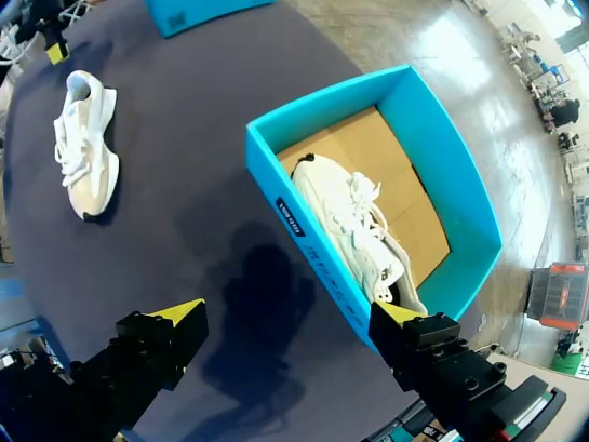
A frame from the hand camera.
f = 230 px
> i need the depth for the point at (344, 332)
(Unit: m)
I'd estimate 0.363 meters.
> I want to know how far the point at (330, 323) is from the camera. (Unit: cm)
It's roughly 35.9 centimeters from the lens.
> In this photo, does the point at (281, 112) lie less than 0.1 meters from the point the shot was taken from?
nope
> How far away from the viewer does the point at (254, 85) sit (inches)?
14.4 inches from the camera.
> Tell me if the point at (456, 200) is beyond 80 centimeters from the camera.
nope
